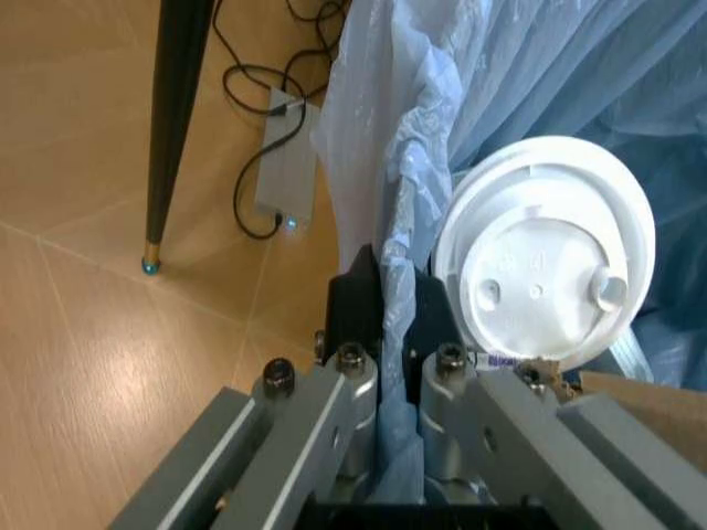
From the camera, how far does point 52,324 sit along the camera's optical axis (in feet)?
1.995

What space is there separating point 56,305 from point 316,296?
47.9 cm

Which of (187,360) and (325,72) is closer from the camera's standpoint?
(187,360)

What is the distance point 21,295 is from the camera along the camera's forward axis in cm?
60.2

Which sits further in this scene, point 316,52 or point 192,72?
point 316,52

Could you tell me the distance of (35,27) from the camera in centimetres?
72.3

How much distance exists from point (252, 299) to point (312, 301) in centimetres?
13.1

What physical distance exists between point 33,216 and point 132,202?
156mm

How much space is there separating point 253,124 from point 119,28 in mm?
325

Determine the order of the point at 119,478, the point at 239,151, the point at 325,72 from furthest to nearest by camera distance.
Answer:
the point at 325,72 → the point at 239,151 → the point at 119,478

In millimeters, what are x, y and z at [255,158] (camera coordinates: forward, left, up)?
(841, 226, 196)

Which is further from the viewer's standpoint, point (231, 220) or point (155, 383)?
point (231, 220)

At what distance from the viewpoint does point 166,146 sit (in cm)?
45.7

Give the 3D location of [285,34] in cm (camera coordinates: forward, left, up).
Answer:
(97.5, 18.1, 48.3)

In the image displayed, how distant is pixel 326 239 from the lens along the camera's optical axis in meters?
0.862

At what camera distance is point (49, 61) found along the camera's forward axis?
71.5 cm

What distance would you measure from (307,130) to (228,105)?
7.64 inches

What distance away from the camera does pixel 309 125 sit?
0.904m

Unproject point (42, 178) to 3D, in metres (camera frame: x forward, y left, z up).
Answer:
(0.658, 0.578, 0.127)

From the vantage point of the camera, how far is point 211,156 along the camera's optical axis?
80.1cm

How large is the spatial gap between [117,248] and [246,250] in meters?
0.242

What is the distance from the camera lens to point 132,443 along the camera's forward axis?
0.610 m

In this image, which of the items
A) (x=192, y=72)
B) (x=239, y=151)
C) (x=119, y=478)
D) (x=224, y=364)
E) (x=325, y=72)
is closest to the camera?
(x=192, y=72)
